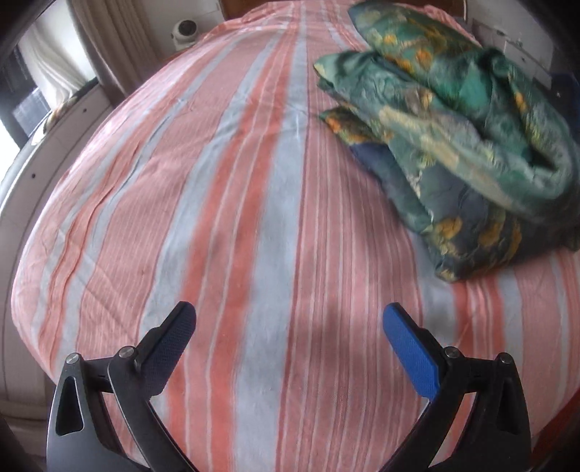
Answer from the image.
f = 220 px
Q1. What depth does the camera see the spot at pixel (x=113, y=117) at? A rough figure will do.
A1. approx. 43 cm

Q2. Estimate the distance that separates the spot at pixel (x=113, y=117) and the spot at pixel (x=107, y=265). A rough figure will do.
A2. approx. 58 cm

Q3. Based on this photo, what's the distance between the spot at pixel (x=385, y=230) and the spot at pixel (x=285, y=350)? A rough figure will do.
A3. approx. 10 cm

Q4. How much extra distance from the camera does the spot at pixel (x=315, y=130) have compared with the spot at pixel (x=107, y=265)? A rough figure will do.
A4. approx. 5 cm

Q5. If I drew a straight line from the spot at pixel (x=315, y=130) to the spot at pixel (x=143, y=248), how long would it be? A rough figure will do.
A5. approx. 20 cm

